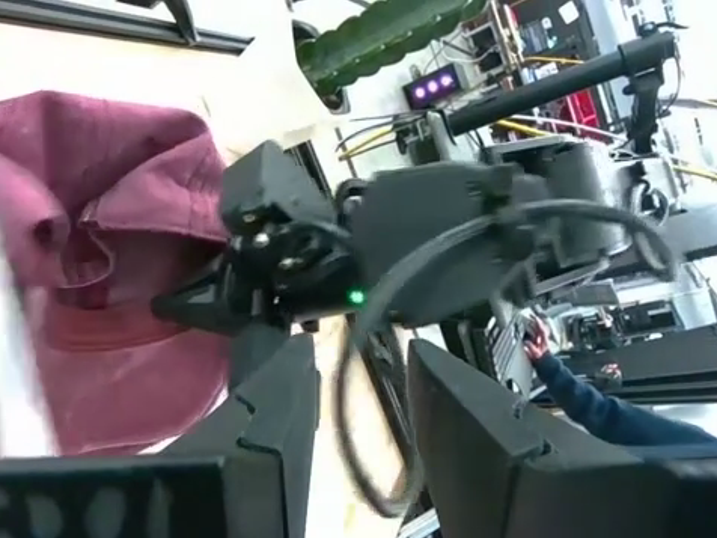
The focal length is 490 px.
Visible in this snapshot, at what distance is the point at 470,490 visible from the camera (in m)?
0.074

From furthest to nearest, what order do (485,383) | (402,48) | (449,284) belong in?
(402,48), (449,284), (485,383)

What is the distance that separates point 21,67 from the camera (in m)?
0.427

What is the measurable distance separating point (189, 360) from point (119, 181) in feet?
0.465

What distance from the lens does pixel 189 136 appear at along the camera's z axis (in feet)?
1.192

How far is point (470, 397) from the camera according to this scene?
7.8 centimetres

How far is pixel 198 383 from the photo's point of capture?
0.365 m

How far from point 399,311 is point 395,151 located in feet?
3.361

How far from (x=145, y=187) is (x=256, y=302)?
0.126 m

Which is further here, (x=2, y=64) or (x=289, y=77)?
(x=289, y=77)

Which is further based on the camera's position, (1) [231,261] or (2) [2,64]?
(2) [2,64]

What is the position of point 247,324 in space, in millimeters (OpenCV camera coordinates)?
(-64, 32, 278)

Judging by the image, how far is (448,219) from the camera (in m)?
0.219

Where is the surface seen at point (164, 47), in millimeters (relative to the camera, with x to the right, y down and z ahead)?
(-257, -294, 629)

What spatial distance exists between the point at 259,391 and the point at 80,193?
1.038ft

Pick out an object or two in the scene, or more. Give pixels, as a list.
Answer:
- hat (95,269)

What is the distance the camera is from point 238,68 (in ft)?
2.074

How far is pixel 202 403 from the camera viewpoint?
36.4 cm
